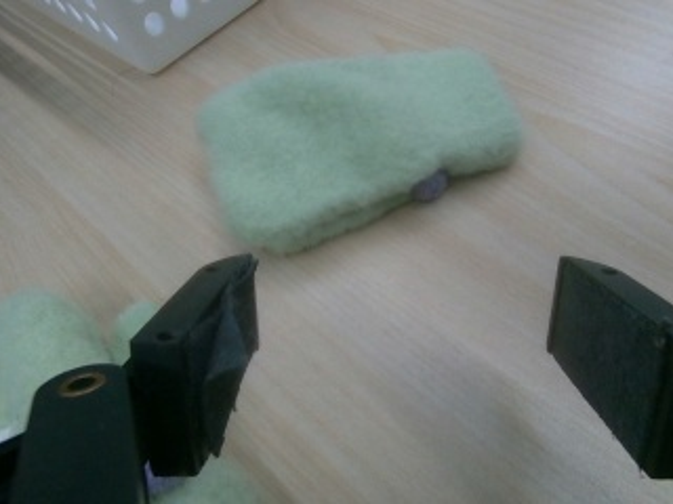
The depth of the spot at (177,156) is 7.7 inches.
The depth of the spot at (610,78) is 7.2 inches.
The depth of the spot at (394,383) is 5.2 inches.
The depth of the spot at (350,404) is 5.2 inches.
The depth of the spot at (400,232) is 6.3 inches.
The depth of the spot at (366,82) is 6.3 inches.
